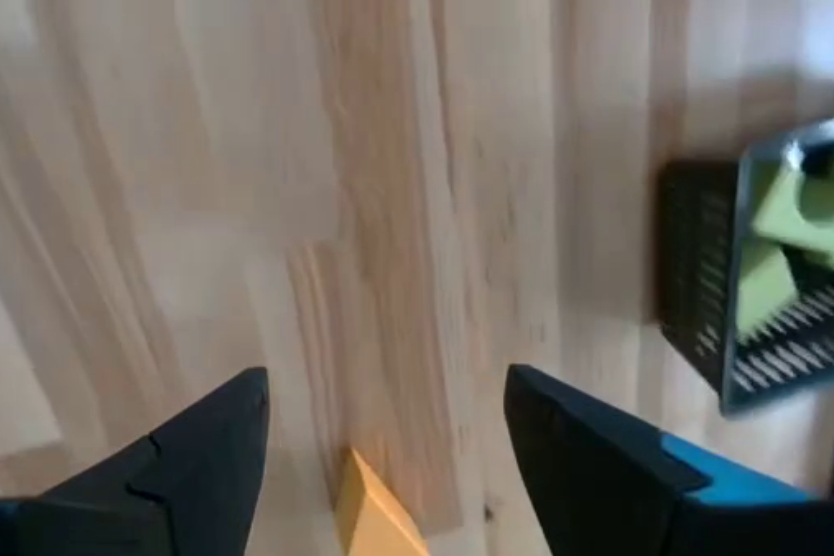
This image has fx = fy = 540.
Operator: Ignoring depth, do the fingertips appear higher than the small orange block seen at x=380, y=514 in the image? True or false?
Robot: true
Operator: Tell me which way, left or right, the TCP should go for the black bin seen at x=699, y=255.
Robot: right
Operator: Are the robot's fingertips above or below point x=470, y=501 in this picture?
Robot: above
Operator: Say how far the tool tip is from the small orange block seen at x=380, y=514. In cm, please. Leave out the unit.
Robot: 14.3
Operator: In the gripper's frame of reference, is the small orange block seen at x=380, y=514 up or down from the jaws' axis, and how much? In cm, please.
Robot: down by 11.3
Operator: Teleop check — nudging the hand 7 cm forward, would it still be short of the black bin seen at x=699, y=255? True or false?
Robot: true
